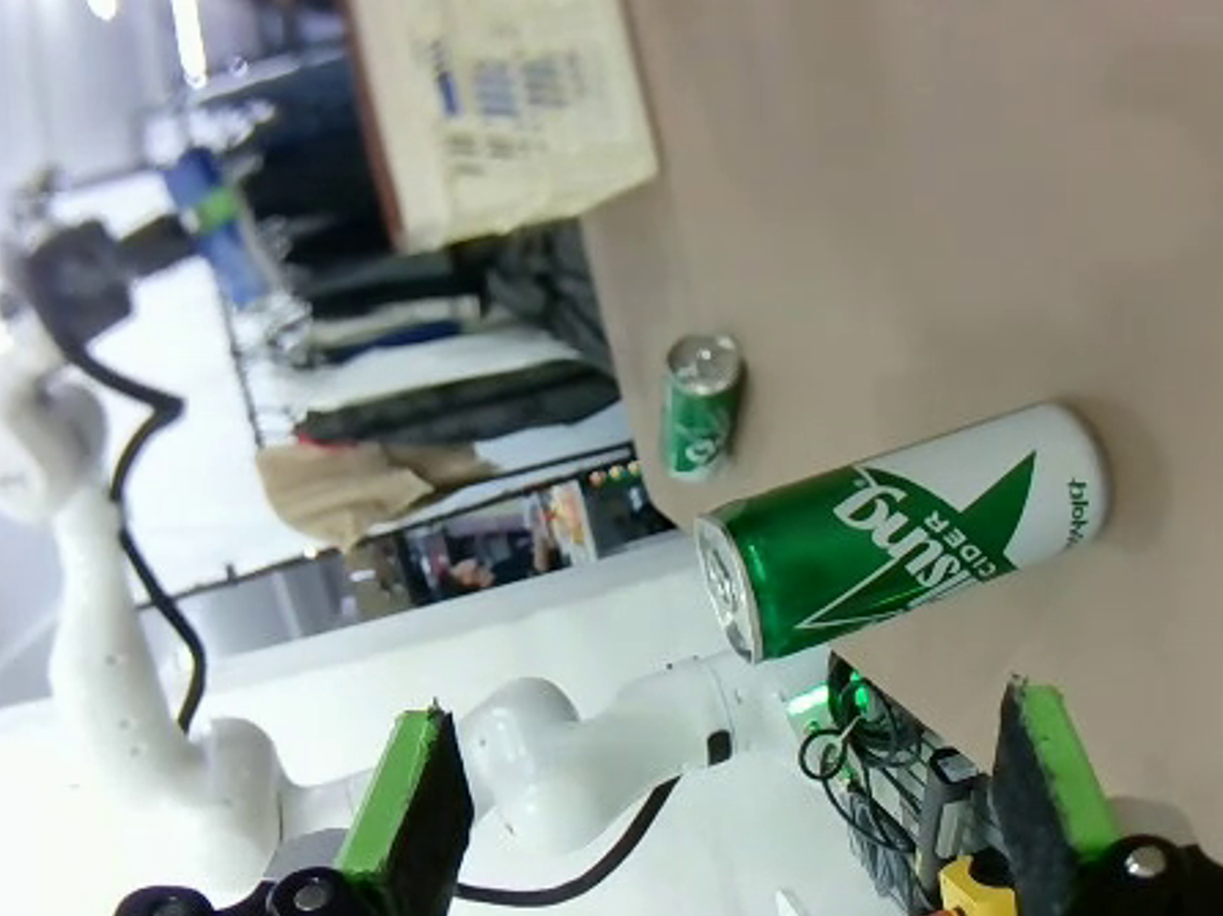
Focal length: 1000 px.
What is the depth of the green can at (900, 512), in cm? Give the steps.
True span ≈ 4.6 cm
Edge pixels: (884, 459), (929, 600)
Apparent span = √((929 - 884)² + (600 - 459)²) = 148 px
Depth = focal length × true span / apparent span = 1000 × 4.6 / 148 = 31.1 cm
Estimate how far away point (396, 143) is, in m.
0.682
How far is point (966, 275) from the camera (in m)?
0.379
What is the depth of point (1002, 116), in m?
0.326
